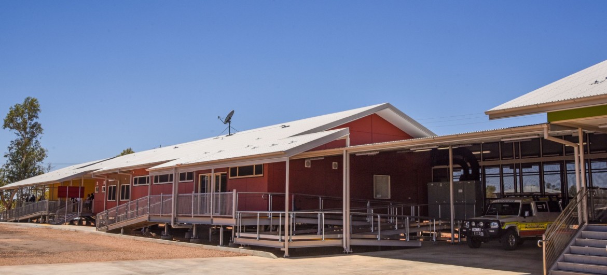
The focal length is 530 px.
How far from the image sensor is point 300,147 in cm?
1662

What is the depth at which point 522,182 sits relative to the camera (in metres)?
24.3

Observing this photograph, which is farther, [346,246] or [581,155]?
[346,246]

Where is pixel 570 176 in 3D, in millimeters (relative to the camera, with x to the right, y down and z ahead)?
(11311, 1657, 22609)

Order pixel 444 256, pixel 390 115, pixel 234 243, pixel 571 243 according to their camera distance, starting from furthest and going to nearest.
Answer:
pixel 390 115
pixel 234 243
pixel 444 256
pixel 571 243

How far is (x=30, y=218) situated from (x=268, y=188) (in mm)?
27792

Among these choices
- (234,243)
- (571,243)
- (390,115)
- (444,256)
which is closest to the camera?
(571,243)

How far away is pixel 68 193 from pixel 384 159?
22.2 m

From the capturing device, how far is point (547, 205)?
18578mm

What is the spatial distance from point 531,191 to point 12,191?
1820 inches

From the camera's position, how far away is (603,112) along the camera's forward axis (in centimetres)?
1161

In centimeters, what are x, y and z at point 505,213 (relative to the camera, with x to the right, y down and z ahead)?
(677, 255, 1795)

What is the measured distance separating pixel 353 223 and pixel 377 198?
4540 mm

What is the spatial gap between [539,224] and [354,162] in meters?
8.58

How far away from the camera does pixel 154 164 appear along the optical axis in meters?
28.2

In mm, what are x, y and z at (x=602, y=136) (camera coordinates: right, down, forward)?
(12178, -32, 21766)

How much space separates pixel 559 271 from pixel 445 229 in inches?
479

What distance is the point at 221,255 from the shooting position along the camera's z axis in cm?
1662

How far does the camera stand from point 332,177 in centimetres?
2355

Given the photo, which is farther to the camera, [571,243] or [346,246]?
[346,246]

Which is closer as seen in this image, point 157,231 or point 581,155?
point 581,155

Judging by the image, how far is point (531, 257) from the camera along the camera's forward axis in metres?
15.3

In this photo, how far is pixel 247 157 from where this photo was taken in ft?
60.0
